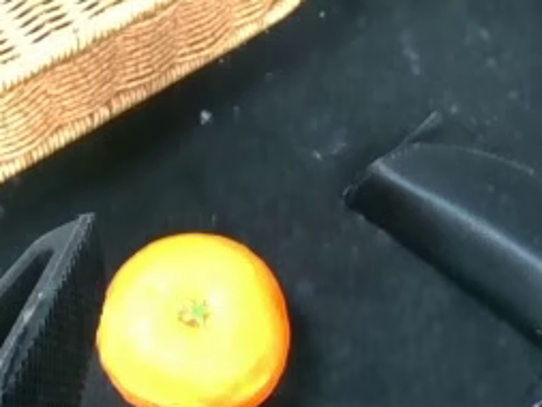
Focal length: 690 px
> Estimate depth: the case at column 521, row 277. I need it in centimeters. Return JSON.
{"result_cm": 28.9}
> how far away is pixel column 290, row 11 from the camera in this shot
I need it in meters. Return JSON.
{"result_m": 0.369}
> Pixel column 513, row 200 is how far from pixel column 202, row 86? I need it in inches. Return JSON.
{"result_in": 6.2}
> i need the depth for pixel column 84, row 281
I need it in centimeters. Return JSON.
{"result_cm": 11.0}
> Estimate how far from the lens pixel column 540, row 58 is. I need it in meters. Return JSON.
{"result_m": 0.375}
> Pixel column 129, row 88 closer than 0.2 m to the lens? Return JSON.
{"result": false}
